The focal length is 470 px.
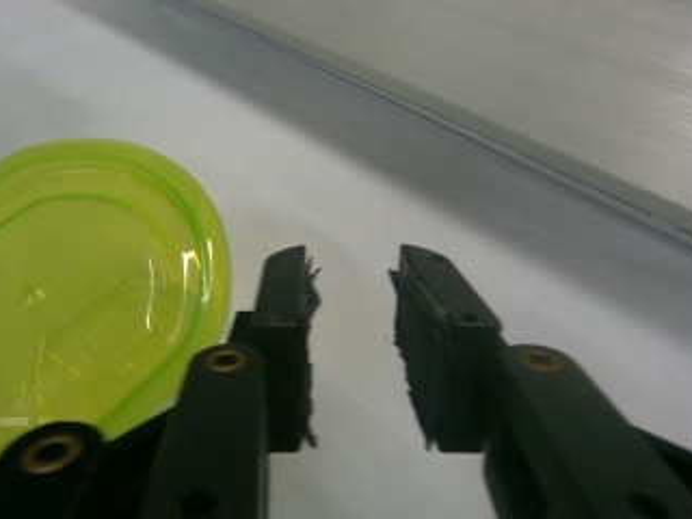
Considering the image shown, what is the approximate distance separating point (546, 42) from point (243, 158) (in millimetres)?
156

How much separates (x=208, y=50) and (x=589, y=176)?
0.211 meters

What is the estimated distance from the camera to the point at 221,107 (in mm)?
241

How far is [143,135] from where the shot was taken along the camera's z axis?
0.765 feet

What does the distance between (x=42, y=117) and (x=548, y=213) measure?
25.9 cm

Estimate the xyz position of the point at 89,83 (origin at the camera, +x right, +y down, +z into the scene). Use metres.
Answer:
(-0.147, -0.101, 0.258)

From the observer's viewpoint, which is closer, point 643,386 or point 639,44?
point 643,386

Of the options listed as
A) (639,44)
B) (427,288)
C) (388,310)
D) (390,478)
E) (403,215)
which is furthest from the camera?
(639,44)

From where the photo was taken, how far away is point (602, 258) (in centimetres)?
18.4

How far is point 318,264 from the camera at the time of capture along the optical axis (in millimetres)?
188

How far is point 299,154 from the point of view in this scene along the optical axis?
0.221 meters

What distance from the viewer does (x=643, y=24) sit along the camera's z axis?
23.6cm

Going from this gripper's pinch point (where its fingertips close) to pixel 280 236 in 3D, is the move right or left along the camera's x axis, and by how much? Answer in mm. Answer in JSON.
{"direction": "left", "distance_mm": 29}

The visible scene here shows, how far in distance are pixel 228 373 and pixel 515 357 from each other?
0.044 m

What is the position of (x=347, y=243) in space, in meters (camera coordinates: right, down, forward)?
(0.000, -0.007, 0.193)

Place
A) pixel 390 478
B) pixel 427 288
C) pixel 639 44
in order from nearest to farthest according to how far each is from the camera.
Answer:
pixel 427 288
pixel 390 478
pixel 639 44

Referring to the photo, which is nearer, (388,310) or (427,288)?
(427,288)

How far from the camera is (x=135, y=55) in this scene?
26.9 centimetres

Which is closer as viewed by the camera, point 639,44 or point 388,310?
point 388,310

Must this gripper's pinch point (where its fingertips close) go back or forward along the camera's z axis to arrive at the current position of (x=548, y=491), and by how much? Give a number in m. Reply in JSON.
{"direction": "back", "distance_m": 0.059}

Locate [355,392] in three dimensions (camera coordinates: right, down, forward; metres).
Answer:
(0.003, 0.045, 0.161)

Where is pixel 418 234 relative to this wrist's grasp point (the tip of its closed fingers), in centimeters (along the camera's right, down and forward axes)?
(2.8, -1.7, 8.1)

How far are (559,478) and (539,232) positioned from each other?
0.152m

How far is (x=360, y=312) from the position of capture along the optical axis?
177mm

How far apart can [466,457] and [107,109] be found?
9.44 inches

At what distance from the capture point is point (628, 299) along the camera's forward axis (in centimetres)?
17.5

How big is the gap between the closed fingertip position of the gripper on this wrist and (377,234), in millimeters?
84
